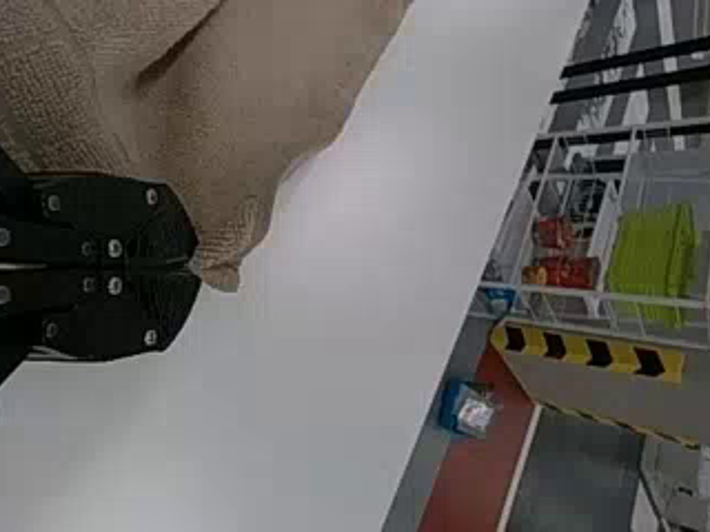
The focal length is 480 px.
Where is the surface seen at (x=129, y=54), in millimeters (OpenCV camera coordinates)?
(-114, -108, 244)

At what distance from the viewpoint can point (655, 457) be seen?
18.464 ft

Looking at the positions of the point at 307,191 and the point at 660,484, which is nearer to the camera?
the point at 307,191

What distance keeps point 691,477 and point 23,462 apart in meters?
7.269

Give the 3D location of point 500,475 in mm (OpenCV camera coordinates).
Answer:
(790, 1142, 2605)

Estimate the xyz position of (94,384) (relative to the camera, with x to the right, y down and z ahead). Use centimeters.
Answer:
(-13.8, 6.3, 25.6)

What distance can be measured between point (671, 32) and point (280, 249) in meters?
6.250

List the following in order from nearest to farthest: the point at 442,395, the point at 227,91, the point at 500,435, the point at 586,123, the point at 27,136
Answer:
the point at 27,136, the point at 227,91, the point at 442,395, the point at 500,435, the point at 586,123

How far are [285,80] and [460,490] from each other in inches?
92.64

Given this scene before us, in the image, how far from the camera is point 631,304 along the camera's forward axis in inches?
57.33

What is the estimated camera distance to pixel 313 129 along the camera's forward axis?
0.343m

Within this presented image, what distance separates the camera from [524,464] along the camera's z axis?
283.3 cm

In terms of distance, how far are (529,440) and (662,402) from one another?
944 millimetres

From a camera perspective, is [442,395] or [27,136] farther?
[442,395]

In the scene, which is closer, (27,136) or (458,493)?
(27,136)

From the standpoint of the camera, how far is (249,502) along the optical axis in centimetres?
33.1

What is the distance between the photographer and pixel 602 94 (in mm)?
2247

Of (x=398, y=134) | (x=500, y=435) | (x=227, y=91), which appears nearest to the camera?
(x=227, y=91)

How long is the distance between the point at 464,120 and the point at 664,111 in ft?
18.467

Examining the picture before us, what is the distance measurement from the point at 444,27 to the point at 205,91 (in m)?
0.291

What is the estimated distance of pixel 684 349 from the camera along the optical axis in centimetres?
181.1

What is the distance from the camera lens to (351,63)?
14.47 inches

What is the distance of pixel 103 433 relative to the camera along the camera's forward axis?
10.24 inches
